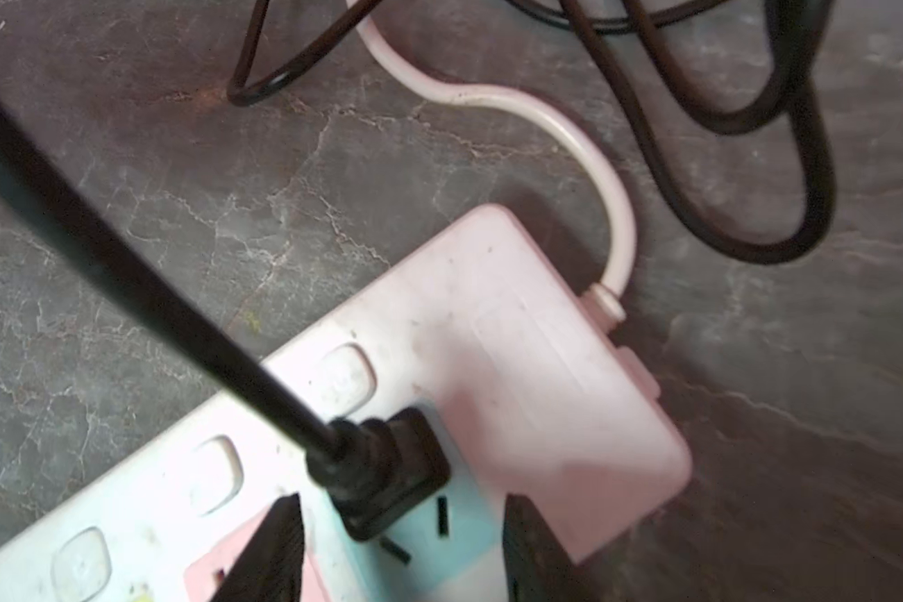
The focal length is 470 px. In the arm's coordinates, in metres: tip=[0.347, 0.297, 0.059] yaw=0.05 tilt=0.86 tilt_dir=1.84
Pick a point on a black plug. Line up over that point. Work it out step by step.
Black plug: pixel (381, 473)
Spot straight below the gripper: (421, 519)
Error right in the picture: about -0.001 m
Error up in the picture: about 0.010 m
Picture right, in the arm's axes = (cos(yaw), sin(yaw)) = (cos(0.05), sin(0.05)) = (0.999, 0.050)
Picture up, in the arm's axes = (-sin(yaw), cos(yaw)) = (-0.050, 0.999)
Move = error right * picture right + error up * picture up = -0.001 * (0.999, 0.050) + 0.010 * (-0.050, 0.999) = (-0.001, 0.010) m
New position = tip + move = (0.347, 0.297) + (-0.001, 0.010) = (0.346, 0.307) m
Distance to move = sqrt((-0.001)^2 + 0.010^2) = 0.010 m
Lined up before moving (within 0.02 m)? 0.010 < 0.02, so yes
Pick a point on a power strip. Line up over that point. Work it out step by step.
Power strip: pixel (524, 314)
Spot straight below the gripper: (421, 519)
Error right in the picture: about 0.027 m
Error up in the picture: about 0.044 m
Picture right, in the arm's axes = (cos(yaw), sin(yaw)) = (cos(0.05), sin(0.05)) = (0.999, 0.050)
Picture up, in the arm's axes = (-sin(yaw), cos(yaw)) = (-0.050, 0.999)
Move = error right * picture right + error up * picture up = 0.027 * (0.999, 0.050) + 0.044 * (-0.050, 0.999) = (0.025, 0.045) m
New position = tip + move = (0.347, 0.297) + (0.025, 0.045) = (0.372, 0.342) m
Distance to move = sqrt(0.025^2 + 0.045^2) = 0.051 m
Lined up before moving (within 0.02 m)? 0.051 >= 0.02, so no
